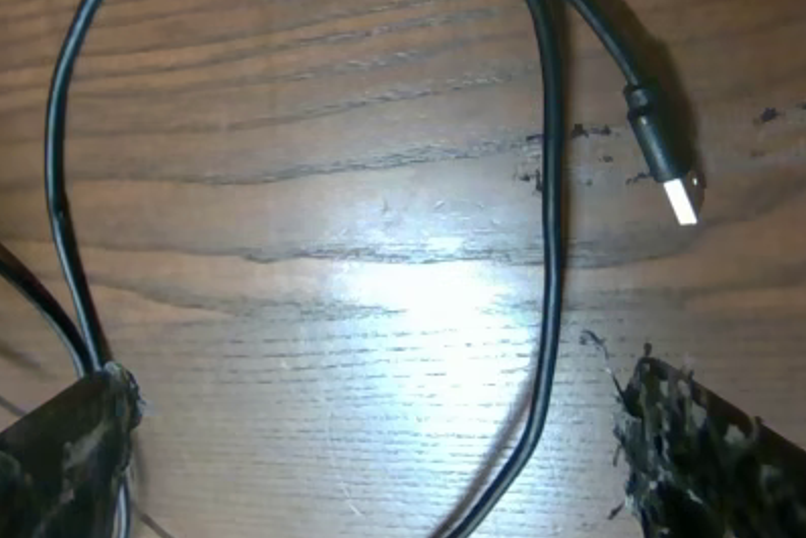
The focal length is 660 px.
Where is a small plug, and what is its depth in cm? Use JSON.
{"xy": [664, 153], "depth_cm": 15.1}
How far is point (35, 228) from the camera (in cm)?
22.5
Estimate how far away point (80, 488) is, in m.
0.082
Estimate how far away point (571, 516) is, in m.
0.210
